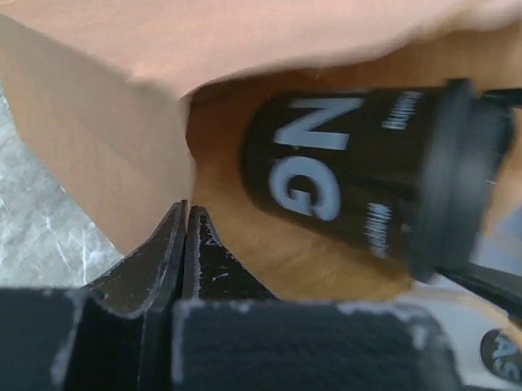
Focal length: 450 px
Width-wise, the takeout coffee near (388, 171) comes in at 3in.
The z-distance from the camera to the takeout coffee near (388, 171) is 7in.
